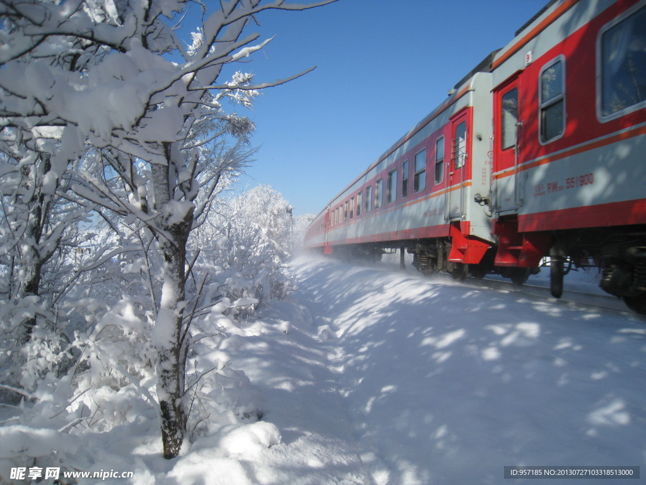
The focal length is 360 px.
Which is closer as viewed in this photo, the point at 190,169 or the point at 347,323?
the point at 190,169

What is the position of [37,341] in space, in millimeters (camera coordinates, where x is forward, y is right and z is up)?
(3547, -2818, -981)

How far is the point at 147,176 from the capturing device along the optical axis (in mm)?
2088

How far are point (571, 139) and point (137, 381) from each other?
4701 millimetres

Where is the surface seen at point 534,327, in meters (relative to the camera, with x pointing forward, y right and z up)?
(3.45, 2.03, -0.81)

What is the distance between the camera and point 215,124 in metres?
5.84

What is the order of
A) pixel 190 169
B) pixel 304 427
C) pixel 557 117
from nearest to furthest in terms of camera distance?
pixel 190 169 → pixel 304 427 → pixel 557 117

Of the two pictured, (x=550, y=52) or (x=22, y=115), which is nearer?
(x=22, y=115)

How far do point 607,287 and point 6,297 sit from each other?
21.7 feet

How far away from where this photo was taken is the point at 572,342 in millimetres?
3105

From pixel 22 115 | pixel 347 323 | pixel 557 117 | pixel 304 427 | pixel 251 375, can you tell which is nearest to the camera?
pixel 22 115

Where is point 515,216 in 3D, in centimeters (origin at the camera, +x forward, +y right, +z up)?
(530, 283, 39)

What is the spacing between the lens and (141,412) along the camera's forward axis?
255 cm

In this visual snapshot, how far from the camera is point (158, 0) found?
174cm

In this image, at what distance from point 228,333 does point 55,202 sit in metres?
2.51

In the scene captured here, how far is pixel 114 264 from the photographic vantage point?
4.73 metres

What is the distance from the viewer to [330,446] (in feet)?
8.58

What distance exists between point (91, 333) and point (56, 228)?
1.30m

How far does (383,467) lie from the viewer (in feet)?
7.97

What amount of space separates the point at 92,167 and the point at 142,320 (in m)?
1.82

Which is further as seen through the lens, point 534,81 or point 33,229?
point 534,81

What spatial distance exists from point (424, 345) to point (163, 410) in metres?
2.63

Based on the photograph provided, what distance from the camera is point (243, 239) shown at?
7613 millimetres
